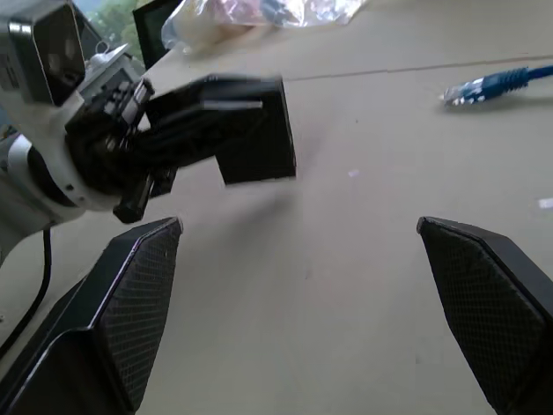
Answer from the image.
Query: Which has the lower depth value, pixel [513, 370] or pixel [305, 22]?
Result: pixel [513, 370]
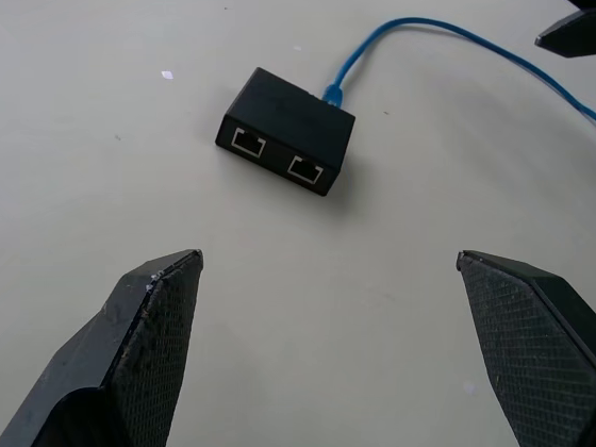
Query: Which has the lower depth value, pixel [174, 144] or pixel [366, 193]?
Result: pixel [174, 144]
